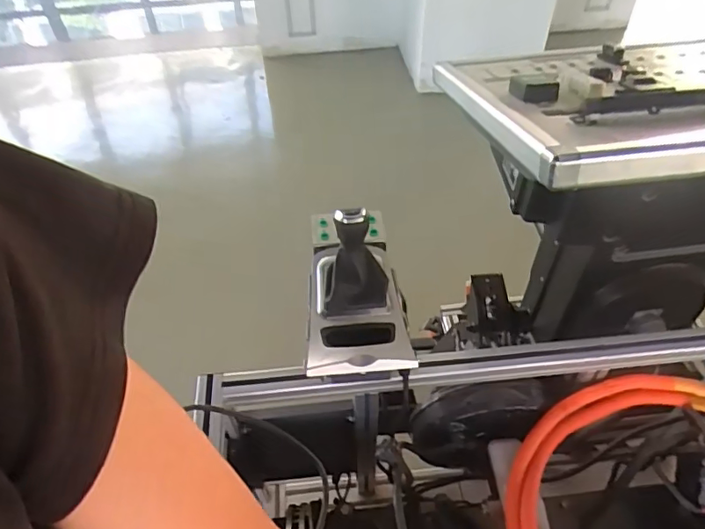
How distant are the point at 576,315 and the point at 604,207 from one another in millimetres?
303

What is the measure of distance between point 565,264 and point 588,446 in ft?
1.618

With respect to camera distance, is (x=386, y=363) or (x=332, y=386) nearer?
(x=386, y=363)

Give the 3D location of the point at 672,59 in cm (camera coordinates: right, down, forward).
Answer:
(67.0, -43.0, 110.9)

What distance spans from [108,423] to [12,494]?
1.60 inches

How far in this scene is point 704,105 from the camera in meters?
0.772

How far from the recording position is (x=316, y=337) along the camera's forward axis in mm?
754

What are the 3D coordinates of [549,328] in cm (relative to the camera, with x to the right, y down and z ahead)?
(43.9, 14.2, 117.8)

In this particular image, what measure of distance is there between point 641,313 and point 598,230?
0.275 m

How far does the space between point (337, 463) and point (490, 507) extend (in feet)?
1.312

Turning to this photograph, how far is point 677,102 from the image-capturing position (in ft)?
2.551

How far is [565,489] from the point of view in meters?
1.085

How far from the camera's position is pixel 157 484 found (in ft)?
0.799

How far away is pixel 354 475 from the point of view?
117.3 centimetres

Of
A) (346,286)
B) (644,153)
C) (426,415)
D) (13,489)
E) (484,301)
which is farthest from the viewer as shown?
(484,301)

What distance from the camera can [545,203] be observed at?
37.20 inches

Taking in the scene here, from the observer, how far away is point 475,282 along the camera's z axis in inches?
38.93

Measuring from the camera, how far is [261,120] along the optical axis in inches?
104.79

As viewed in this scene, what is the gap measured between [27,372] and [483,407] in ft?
2.509

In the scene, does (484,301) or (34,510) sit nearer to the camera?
(34,510)

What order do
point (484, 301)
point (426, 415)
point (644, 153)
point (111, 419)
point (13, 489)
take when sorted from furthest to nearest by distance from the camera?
1. point (484, 301)
2. point (426, 415)
3. point (644, 153)
4. point (111, 419)
5. point (13, 489)

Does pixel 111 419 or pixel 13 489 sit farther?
pixel 111 419

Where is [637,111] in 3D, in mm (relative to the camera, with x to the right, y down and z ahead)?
(412, -221, 765)
